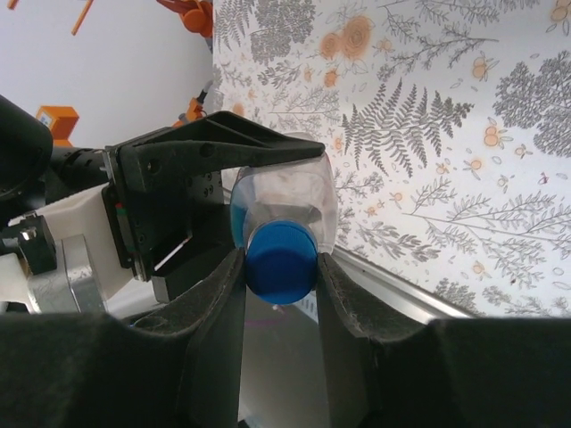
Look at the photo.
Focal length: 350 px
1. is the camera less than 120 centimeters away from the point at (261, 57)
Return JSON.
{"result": true}
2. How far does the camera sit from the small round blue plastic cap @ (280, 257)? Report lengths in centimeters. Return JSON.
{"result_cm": 13.7}
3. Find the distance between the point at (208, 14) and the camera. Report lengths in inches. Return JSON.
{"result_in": 28.0}
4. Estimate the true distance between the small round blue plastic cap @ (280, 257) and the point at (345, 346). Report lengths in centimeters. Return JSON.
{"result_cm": 5.9}
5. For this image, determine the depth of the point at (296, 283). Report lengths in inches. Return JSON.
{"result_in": 5.5}
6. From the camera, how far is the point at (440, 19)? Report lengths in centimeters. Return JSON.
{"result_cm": 31.9}
